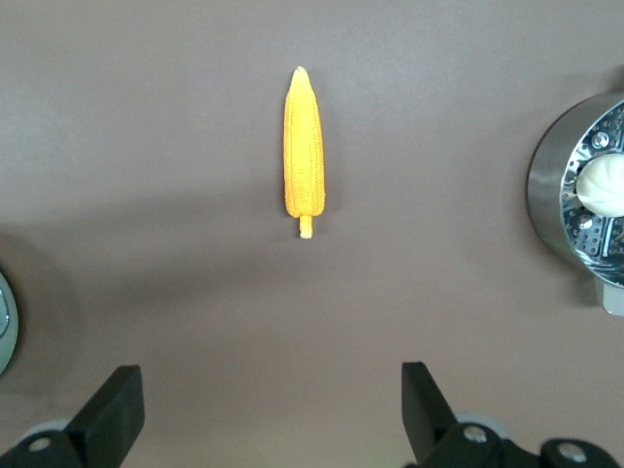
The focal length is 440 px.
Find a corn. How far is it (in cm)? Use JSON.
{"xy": [304, 167], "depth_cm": 52.5}
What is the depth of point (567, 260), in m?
0.545
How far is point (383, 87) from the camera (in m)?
0.542
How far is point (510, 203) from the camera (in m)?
0.564
